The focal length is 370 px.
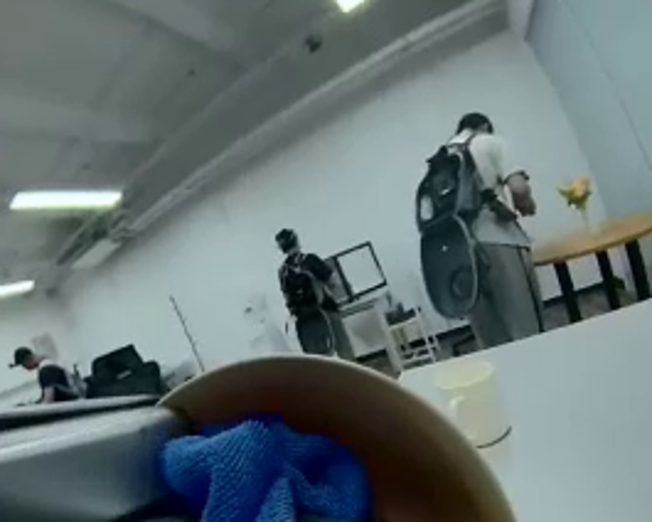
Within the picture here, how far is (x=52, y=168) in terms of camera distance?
3.51 metres

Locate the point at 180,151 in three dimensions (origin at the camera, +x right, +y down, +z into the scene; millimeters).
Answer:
(-1618, -1306, 4077)

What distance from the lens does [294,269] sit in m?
2.90

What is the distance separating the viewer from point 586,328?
2.284 feet

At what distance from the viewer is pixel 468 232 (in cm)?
160.7

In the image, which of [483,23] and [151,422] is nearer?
[151,422]

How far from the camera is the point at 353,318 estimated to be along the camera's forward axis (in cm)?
373.8

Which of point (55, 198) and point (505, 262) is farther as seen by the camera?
point (55, 198)

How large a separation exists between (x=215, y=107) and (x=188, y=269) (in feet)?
7.01

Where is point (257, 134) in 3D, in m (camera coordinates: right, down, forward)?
(-0.686, -1.343, 3.859)

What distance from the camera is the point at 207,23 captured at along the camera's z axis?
3.11 m

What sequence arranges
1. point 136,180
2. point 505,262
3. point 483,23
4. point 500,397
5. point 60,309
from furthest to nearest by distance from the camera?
point 60,309, point 136,180, point 483,23, point 505,262, point 500,397

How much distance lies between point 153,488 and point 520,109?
4.00 meters

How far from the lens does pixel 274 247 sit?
167.25 inches

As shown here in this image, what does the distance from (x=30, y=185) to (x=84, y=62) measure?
68.09 inches

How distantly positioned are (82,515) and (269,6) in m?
4.07

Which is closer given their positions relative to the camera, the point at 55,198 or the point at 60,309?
the point at 55,198

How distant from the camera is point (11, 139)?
280.0cm

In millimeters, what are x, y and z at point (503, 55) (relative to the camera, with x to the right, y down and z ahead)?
(1688, -1945, 3343)

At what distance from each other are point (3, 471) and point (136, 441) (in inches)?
1.36

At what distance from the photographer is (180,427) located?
96 mm

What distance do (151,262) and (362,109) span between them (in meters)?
3.38

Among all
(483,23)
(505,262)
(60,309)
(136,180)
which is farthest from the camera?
(60,309)
